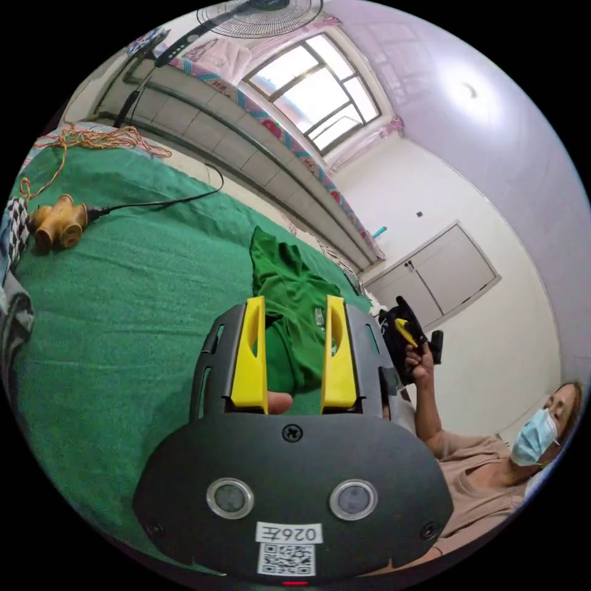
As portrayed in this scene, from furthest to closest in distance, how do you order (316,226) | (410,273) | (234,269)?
(410,273) > (316,226) > (234,269)

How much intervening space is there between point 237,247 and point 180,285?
0.711 feet

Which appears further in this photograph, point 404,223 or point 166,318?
point 404,223

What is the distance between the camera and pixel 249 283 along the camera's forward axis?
369mm

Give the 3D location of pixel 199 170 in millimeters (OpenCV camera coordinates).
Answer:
(-367, -478, 463)

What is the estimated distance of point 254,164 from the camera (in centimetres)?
100.4

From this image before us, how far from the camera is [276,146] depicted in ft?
3.043

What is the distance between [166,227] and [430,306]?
3176mm

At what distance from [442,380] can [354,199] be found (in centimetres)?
371.0

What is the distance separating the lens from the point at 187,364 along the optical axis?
0.620 ft

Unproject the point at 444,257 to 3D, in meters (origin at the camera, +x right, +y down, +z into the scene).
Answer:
(2.451, -0.736, 2.251)

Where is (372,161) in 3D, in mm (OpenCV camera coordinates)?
(1679, -3206, 2991)

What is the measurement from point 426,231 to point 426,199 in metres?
0.730

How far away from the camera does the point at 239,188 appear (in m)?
0.672

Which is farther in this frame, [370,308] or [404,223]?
[404,223]

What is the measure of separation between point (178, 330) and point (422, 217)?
12.095 ft

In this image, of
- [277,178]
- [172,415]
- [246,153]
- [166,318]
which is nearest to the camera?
[172,415]

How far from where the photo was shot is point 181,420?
0.146 metres

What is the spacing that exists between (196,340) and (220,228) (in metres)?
0.314

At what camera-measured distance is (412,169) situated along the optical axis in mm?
2522

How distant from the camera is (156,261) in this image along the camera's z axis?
0.223 metres

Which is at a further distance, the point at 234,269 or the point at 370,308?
the point at 370,308

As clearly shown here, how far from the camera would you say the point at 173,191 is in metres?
0.298
